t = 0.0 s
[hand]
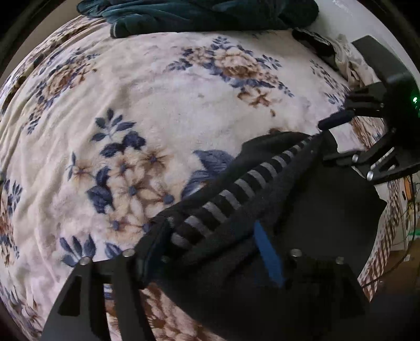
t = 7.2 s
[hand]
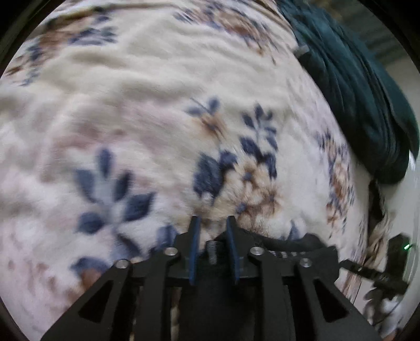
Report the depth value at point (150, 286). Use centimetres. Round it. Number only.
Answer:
5
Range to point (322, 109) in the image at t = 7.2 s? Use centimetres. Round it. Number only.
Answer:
27
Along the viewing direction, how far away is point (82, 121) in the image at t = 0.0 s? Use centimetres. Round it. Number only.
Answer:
17
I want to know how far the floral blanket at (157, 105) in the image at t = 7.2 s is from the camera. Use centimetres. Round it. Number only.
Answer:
12
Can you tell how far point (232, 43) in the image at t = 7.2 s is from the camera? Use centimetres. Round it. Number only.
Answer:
18
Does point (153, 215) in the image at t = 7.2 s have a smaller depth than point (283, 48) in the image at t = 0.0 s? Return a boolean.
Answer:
true
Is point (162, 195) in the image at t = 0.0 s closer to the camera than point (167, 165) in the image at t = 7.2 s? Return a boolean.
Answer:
false
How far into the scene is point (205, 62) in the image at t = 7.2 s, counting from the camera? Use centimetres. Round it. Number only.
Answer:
15
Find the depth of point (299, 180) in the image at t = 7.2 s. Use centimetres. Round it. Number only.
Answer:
20
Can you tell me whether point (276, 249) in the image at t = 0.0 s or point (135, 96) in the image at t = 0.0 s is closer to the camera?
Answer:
point (276, 249) in the image at t = 0.0 s
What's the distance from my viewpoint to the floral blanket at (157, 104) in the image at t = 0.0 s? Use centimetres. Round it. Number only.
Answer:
20
